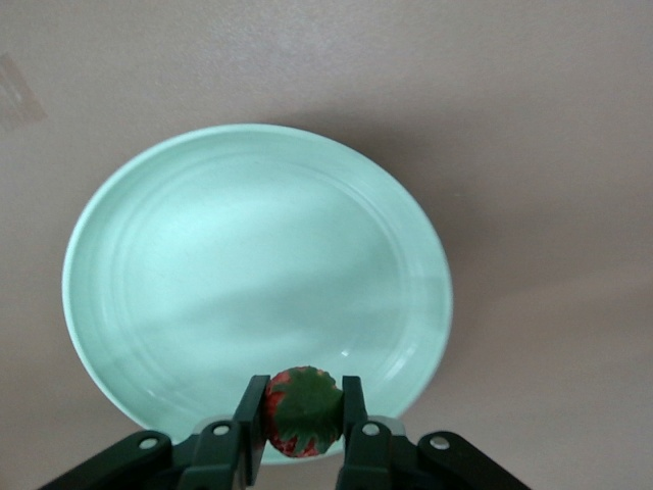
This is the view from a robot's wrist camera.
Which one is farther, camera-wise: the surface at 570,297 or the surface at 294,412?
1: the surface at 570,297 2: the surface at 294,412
1
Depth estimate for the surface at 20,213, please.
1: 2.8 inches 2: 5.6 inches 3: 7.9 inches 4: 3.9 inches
3
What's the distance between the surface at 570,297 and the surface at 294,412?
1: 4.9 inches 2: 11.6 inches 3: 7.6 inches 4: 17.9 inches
3
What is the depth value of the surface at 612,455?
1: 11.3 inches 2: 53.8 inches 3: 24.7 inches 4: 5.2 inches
1
